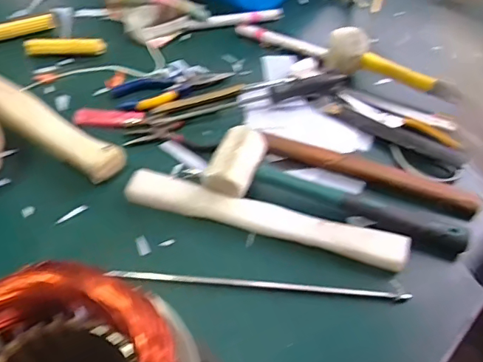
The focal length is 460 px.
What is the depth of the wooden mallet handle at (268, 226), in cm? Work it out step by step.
Opposite edges: (126, 184), (409, 257)
Real span ≈ 30.8 cm
Apparent span = √((409 − 126)² + (257 − 184)²) = 292 px
Depth = focal length × real span ÷ apparent span = 460 × 30.8 ÷ 292 = 48.5 cm
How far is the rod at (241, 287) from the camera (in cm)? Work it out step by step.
Opposite edges: (105, 273), (411, 299)
Real span ≈ 30.4 cm
Apparent span = √((411 − 105)² + (299 − 273)²) = 307 px
Depth = focal length × real span ÷ apparent span = 460 × 30.4 ÷ 307 = 45.6 cm
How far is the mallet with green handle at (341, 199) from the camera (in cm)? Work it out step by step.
Opposite edges: (258, 166), (468, 232)
Real span ≈ 23.7 cm
Apparent span = √((468 − 258)² + (232 − 166)²) = 220 px
Depth = focal length × real span ÷ apparent span = 460 × 23.7 ÷ 220 = 49.6 cm
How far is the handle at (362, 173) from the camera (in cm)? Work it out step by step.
Opposite edges: (264, 139), (480, 208)
Real span ≈ 26.1 cm
Apparent span = √((480 − 264)² + (208 − 139)²) = 227 px
Depth = focal length × real span ÷ apparent span = 460 × 26.1 ÷ 227 = 52.9 cm
